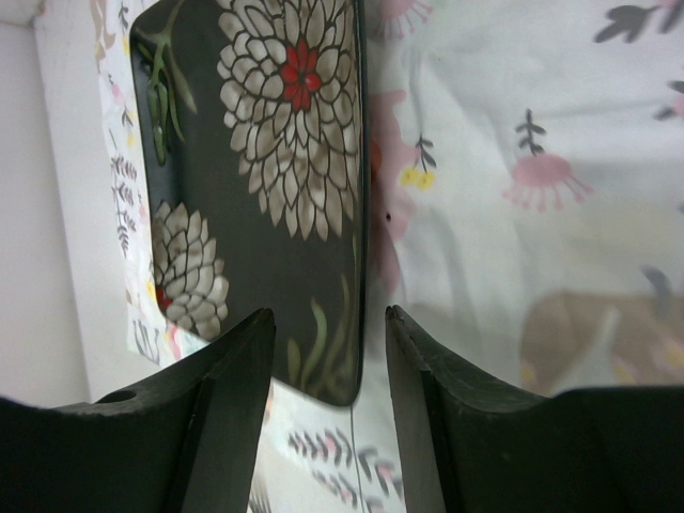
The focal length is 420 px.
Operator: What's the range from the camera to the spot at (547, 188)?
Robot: ~123 mm
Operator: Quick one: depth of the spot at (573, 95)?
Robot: ~114 mm
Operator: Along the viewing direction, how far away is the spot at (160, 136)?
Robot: ~269 mm
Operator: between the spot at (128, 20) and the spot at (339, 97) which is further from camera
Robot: The spot at (128, 20)
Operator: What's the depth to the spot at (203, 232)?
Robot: ~270 mm
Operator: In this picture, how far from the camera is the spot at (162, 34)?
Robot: ~240 mm
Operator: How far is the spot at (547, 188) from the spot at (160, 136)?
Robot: ~237 mm
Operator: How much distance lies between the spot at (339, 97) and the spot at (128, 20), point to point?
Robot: ~252 mm
